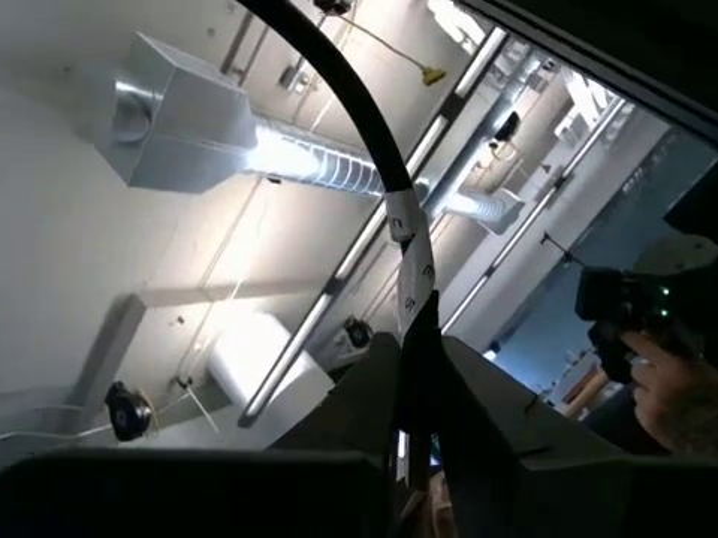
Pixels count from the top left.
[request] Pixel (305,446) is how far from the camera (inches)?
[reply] 2.3 in
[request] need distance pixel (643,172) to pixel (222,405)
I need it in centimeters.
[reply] 393.8 cm
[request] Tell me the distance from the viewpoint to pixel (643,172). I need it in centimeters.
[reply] 395.7 cm
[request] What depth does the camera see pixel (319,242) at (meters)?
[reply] 3.484 m
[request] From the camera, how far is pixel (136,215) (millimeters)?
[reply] 2413 mm
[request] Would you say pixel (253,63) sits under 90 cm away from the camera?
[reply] no
